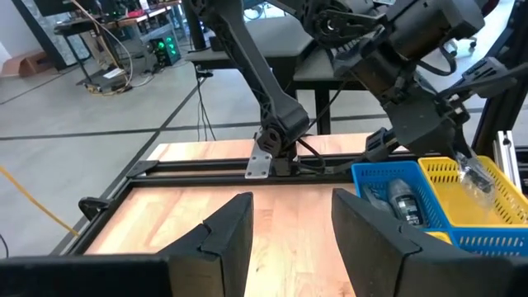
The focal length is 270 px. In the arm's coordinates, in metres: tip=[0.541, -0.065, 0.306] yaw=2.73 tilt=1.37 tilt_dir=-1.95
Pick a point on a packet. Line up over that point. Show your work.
Packet: pixel (476, 172)
Spot straight below the gripper: below the image
Gap right in the image ≈ 0.234 m
Gap up in the image ≈ 0.188 m
Image right, in the arm's axes = (cos(yaw), sin(yaw)) = (cos(2.73), sin(2.73)) = (-0.916, 0.400)
Image up, in the arm's axes = (-sin(yaw), cos(yaw)) = (-0.400, -0.916)
Move = gap right * image right + gap up * image up = 0.234 * (-0.916, 0.400) + 0.188 * (-0.400, -0.916) = (-0.290, -0.079) m
Goal = tip + move = (0.541, -0.065) + (-0.290, -0.079) = (0.251, -0.144) m
Length of the move = sqrt((-0.290)^2 + (-0.079)^2) = 0.301 m
Lined up before moving (within 0.02 m)? 0.301 >= 0.02, so no
